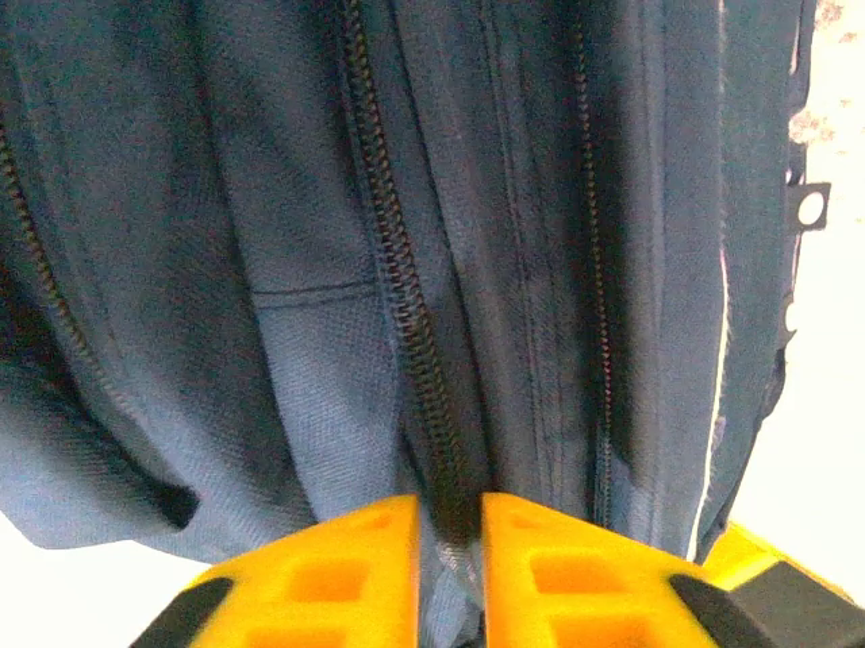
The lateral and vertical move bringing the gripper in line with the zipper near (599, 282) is 2.7 centimetres right and 3.8 centimetres up.
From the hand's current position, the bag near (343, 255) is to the left.
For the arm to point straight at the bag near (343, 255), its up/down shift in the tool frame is 4.7 centimetres up.
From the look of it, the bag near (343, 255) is 8.0 centimetres from the camera.
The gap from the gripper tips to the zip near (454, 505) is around 0.3 centimetres.
